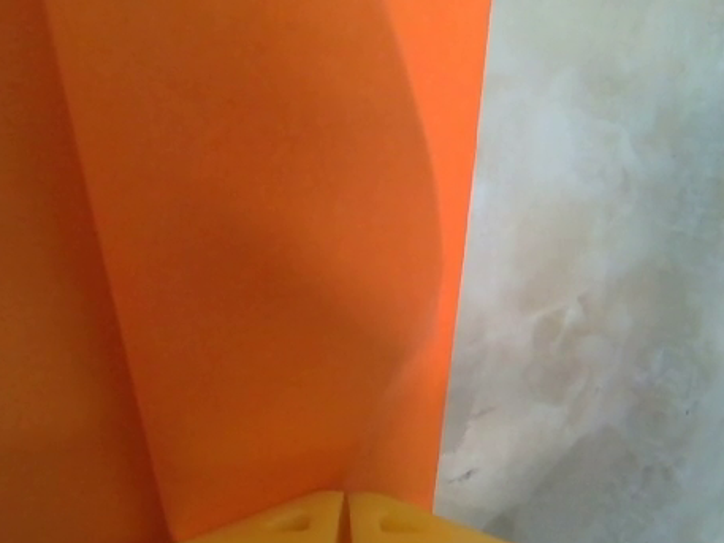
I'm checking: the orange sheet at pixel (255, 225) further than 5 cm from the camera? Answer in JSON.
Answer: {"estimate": true}
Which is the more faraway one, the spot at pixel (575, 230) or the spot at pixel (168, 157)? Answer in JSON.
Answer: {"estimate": "spot at pixel (575, 230)"}
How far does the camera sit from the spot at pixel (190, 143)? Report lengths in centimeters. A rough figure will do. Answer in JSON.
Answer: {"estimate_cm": 7}
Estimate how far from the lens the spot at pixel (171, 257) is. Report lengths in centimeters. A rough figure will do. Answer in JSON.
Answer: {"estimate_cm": 7}
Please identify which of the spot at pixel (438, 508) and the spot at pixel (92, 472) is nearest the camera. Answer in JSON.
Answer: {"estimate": "spot at pixel (92, 472)"}
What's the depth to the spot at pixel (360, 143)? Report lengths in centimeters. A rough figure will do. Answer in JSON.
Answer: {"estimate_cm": 8}
